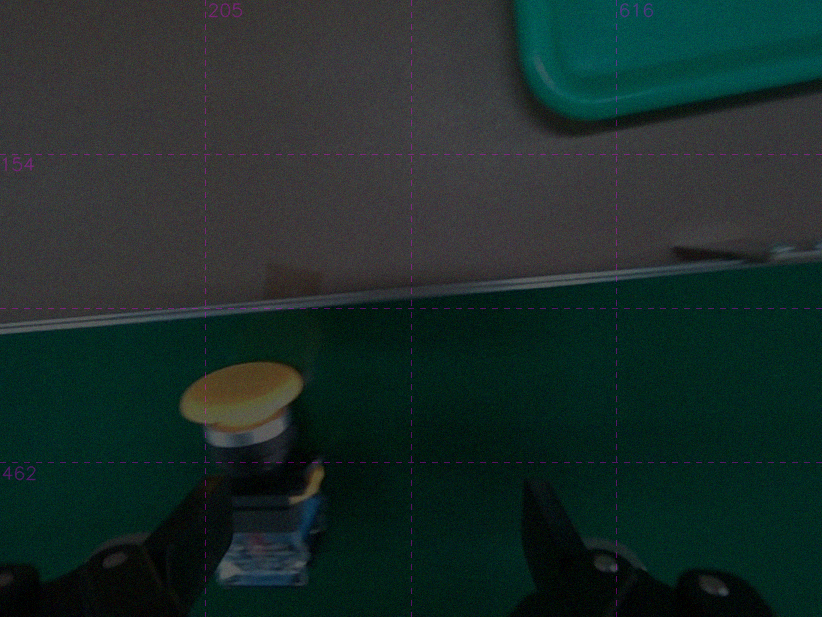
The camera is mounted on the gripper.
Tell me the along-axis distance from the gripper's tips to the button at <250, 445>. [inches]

0.5 in

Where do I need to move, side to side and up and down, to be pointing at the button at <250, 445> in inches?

1.8 in left / 0.4 in up

